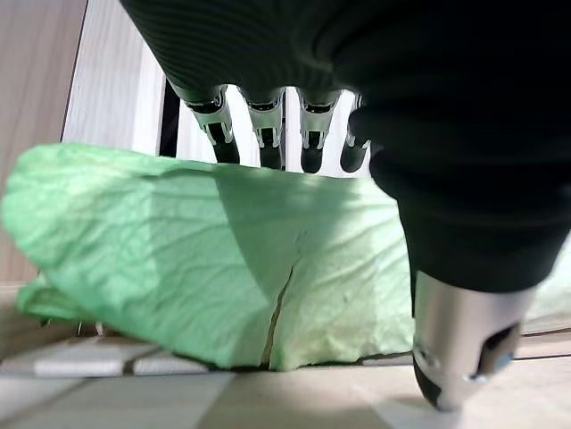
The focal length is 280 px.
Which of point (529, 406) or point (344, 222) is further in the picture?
point (344, 222)

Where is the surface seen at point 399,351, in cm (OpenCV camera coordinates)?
(4.7, 5.2, 12.1)

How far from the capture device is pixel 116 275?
126 mm

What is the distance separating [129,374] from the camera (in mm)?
107

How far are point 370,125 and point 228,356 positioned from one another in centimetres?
10.1

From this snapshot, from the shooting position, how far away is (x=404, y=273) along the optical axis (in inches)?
5.20

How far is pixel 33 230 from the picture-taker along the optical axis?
130 millimetres

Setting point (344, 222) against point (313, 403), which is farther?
point (344, 222)

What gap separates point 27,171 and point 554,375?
220 mm

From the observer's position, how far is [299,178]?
14.6 centimetres

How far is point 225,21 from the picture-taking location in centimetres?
6.1

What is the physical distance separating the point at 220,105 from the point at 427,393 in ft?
0.418

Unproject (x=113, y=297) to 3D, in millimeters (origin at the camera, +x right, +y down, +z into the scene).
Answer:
(-77, 28, 122)

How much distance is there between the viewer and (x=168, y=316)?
121mm

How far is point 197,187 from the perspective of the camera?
140 mm

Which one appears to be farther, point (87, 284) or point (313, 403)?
point (87, 284)

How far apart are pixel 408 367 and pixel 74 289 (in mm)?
146
